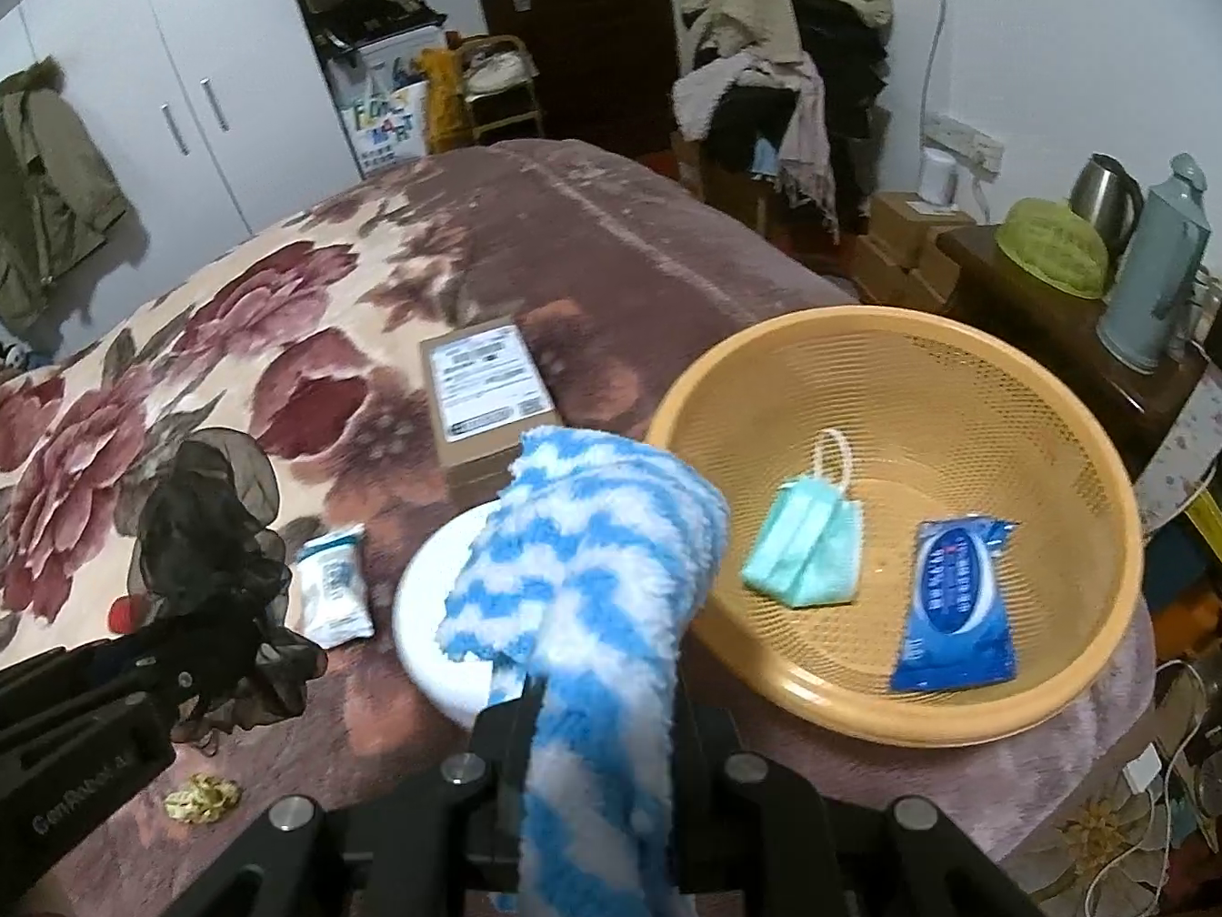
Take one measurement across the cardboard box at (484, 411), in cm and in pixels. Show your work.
True size ≈ 8.7 cm
Edges: (432, 429), (546, 391)
Apparent size = sqrt((546 - 432)^2 + (429 - 391)^2) = 120 px
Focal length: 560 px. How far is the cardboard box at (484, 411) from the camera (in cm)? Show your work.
Depth = focal length * true size / apparent size = 560 * 8.7 / 120 = 40.6 cm
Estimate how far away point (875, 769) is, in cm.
25.5
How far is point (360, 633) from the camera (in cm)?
35.1
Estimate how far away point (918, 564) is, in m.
0.296
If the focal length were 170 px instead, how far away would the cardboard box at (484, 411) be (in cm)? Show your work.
Depth = focal length * true size / apparent size = 170 * 8.7 / 120 = 12.3 cm
